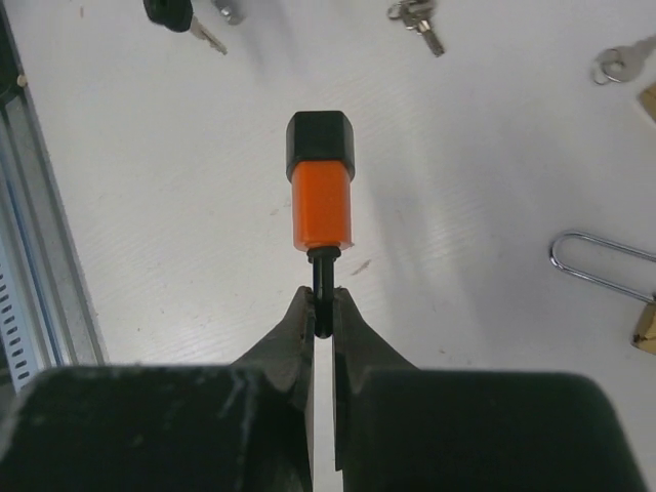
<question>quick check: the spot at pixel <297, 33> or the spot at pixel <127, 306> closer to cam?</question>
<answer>The spot at pixel <297, 33>.</answer>
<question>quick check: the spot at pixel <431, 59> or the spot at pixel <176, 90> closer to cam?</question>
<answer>The spot at pixel <431, 59>.</answer>
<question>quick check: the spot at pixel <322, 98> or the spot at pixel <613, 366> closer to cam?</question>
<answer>The spot at pixel <613, 366>.</answer>
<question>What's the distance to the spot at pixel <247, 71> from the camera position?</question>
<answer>28.7 cm.</answer>
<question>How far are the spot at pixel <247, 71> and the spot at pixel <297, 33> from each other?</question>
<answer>4.5 cm.</answer>
